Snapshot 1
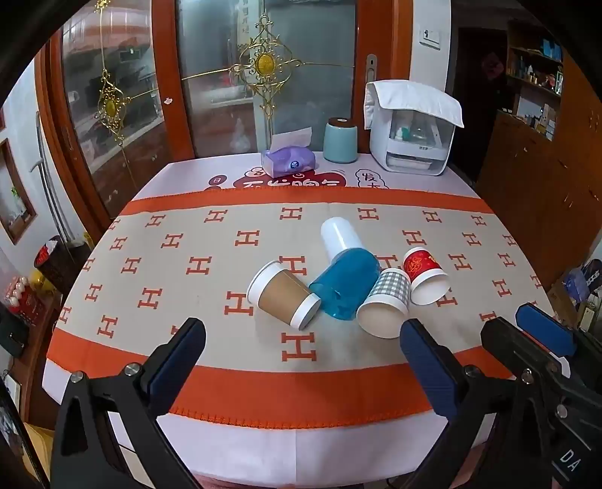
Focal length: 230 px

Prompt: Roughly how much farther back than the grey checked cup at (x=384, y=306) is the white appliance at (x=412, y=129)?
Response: 300 mm

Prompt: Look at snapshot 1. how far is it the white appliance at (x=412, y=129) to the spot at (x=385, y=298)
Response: 583 mm

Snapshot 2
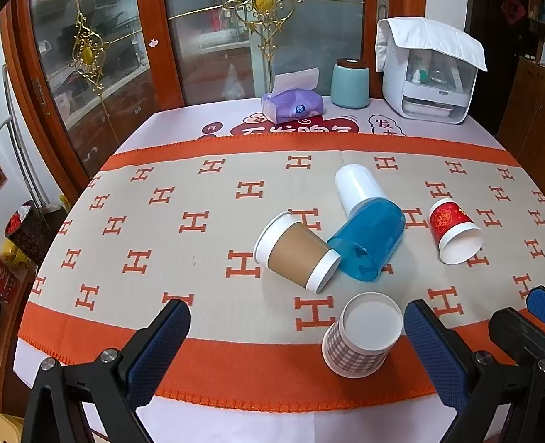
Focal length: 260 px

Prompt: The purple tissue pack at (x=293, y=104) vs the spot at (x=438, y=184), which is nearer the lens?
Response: the spot at (x=438, y=184)

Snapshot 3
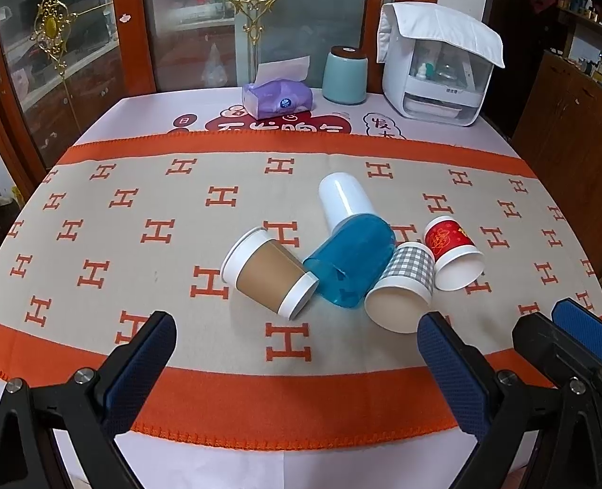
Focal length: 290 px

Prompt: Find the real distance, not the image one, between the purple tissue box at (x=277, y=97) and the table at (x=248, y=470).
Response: 636 mm

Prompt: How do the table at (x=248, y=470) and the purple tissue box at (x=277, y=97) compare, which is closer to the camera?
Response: the table

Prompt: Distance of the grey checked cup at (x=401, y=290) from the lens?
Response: 266 mm

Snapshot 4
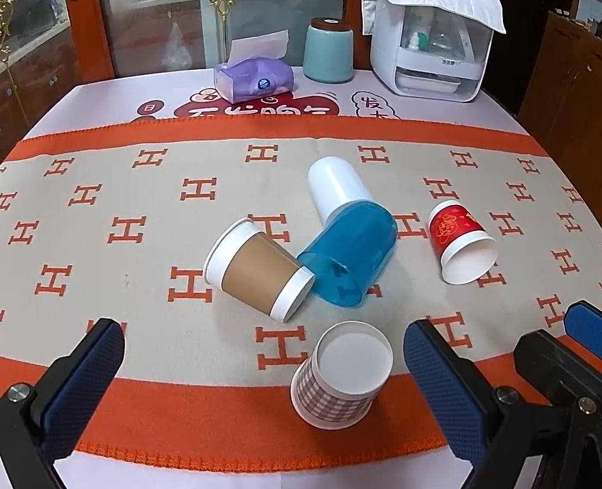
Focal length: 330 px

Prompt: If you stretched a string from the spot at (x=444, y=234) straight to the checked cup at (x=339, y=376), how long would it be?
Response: 216 mm

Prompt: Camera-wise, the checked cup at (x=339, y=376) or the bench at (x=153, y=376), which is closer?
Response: the checked cup

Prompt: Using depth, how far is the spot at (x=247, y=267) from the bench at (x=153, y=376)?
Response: 134 mm

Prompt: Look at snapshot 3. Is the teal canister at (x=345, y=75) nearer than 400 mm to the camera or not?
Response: no

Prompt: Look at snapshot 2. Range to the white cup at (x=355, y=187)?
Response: 346 mm

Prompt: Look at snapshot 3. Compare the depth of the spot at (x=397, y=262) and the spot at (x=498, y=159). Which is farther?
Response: the spot at (x=498, y=159)

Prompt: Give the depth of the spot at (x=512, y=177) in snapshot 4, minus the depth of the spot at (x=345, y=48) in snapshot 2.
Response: -141 mm

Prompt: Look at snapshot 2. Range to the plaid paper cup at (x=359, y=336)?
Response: 179 mm

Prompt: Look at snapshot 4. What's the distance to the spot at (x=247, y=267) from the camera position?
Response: 284 mm

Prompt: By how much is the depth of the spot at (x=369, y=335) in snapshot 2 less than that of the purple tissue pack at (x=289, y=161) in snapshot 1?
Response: 432 mm

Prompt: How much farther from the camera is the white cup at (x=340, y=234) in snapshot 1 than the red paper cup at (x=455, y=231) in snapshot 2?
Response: 114 mm

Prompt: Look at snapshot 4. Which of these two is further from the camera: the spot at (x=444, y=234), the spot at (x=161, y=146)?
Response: the spot at (x=161, y=146)

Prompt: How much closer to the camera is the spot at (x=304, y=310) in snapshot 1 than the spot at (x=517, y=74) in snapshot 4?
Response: 1604 mm

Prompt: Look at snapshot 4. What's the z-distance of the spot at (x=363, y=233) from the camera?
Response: 319 mm

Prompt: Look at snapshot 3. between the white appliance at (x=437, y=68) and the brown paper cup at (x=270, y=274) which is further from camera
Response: the white appliance

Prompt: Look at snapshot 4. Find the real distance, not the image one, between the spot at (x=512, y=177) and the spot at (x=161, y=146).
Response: 614 mm

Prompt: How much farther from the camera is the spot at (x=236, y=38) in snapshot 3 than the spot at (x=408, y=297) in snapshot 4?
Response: 296 mm

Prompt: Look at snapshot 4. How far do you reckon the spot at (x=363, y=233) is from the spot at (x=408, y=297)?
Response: 91 mm

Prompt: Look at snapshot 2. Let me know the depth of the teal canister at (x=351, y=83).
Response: 601 mm

